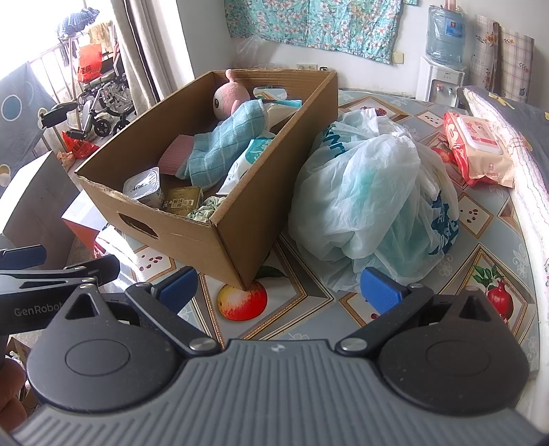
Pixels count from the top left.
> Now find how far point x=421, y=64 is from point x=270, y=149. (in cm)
179.7 cm or so.
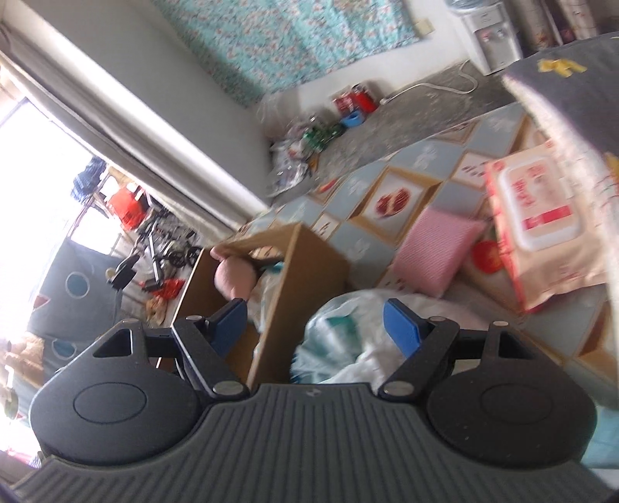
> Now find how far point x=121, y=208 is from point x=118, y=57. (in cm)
122.3 cm or so.
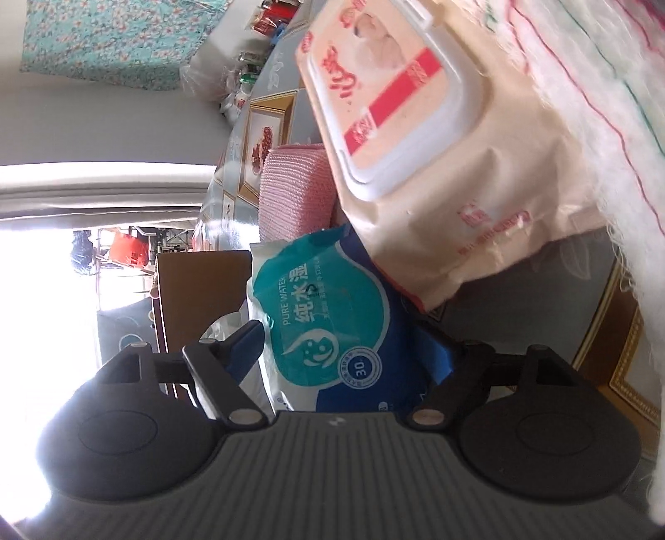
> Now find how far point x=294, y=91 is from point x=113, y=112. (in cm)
173.6 cm or so.
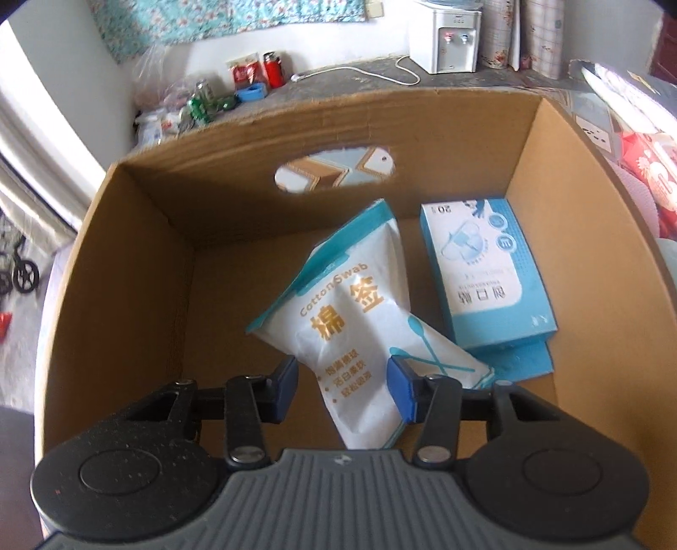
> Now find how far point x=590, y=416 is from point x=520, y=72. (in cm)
179.4 cm or so.
